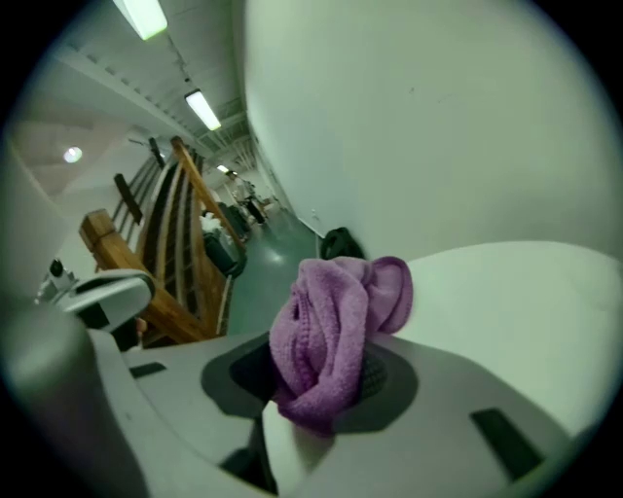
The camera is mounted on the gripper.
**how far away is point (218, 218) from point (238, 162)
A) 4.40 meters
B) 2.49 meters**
B)

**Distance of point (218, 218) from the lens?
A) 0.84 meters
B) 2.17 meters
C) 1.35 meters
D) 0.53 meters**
B)

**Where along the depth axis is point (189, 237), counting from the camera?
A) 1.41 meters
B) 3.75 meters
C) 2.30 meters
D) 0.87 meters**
A)

